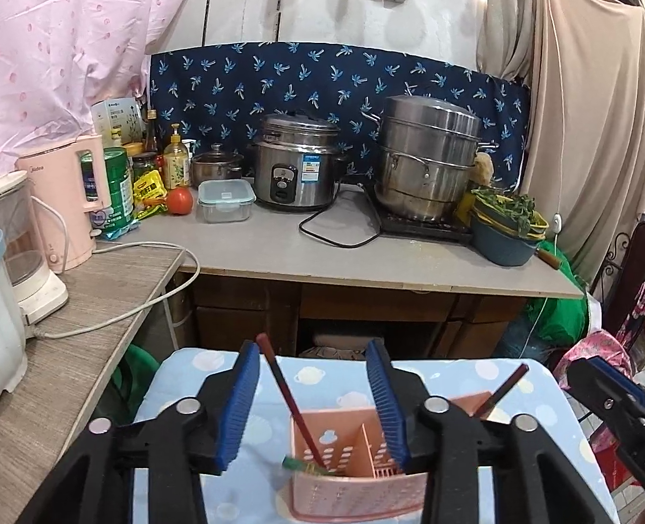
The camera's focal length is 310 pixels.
measured depth of the point at 431,281 = 0.636 m
nearest pick (the point at 237,462, the point at 211,100) = the point at 237,462
closer one (the point at 335,241, the point at 516,341) = the point at 335,241
